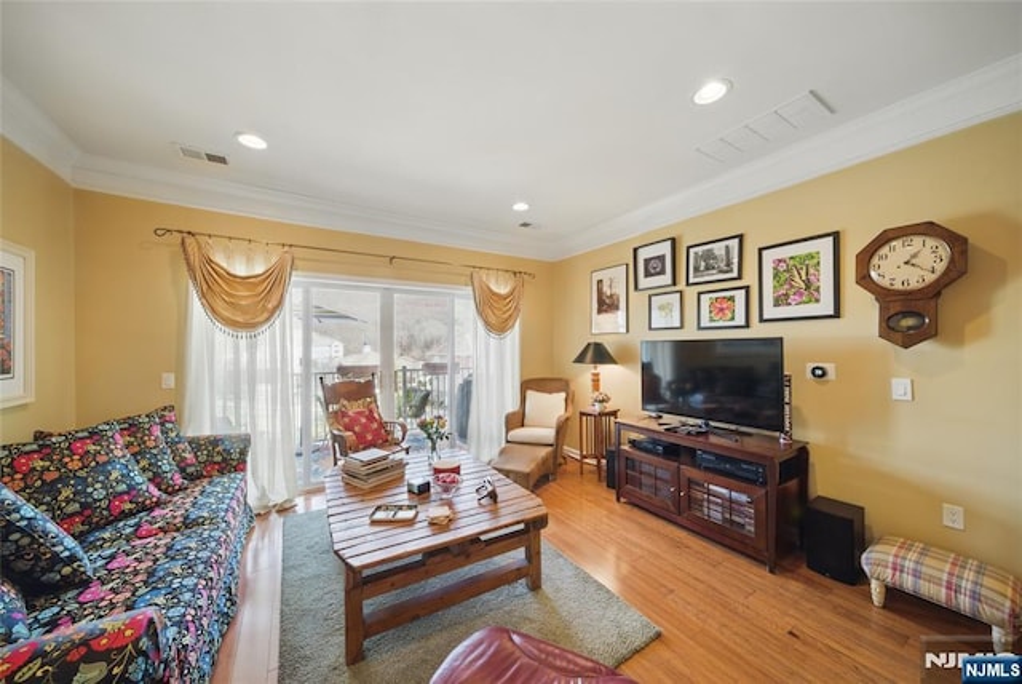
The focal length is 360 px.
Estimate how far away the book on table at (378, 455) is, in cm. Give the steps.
Opposite edges: (346, 460), (403, 450)
True size: about 37.9 cm
Apparent size = sqrt((403 - 346)^2 + (460 - 450)^2) = 58 px
Depth = focal length * true size / apparent size = 360 * 37.9 / 58 = 235.2 cm
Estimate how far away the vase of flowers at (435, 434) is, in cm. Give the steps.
Opposite edges: (425, 416), (441, 458)
True size: about 32.5 cm
Apparent size = sqrt((441 - 425)^2 + (458 - 416)^2) = 45 px
Depth = focal length * true size / apparent size = 360 * 32.5 / 45 = 260.0 cm
